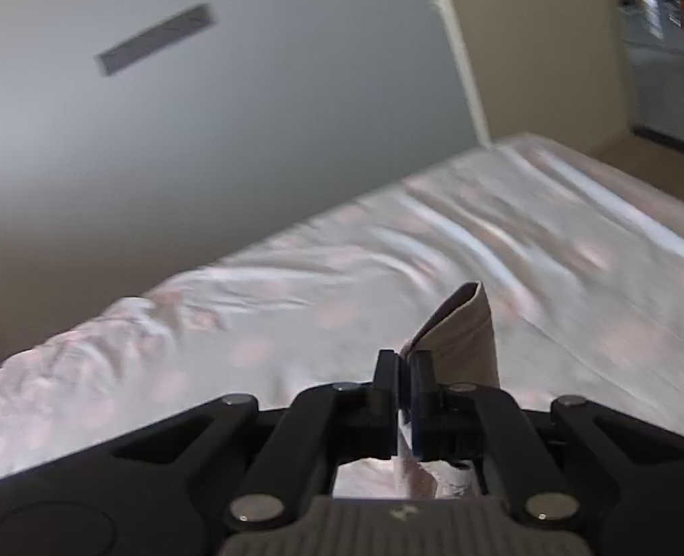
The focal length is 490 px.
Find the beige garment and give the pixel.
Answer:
(462, 335)

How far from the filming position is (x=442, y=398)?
0.102m

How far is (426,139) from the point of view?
182.1cm

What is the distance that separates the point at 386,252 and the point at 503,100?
1.093m

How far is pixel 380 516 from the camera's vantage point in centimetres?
5.9

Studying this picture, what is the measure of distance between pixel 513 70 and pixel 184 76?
1.176m

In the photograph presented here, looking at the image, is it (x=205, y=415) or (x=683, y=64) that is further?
(x=683, y=64)

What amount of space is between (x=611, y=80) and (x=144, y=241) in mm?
1999

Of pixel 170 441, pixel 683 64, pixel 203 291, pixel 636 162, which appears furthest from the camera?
pixel 683 64

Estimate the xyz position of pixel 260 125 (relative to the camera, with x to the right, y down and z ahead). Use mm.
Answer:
(-298, -538, 1730)

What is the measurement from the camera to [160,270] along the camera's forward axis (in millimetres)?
1908

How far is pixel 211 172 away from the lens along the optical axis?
5.837 ft

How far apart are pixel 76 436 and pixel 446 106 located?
1.604 metres

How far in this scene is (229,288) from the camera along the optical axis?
3.273ft

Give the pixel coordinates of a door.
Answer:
(501,13)

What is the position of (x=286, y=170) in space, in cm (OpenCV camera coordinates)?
(-20.6, -38.8, 181.4)

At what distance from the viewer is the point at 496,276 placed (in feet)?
2.317

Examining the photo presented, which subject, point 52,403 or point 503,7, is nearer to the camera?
point 52,403

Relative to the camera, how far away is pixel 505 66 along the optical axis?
160.3 centimetres
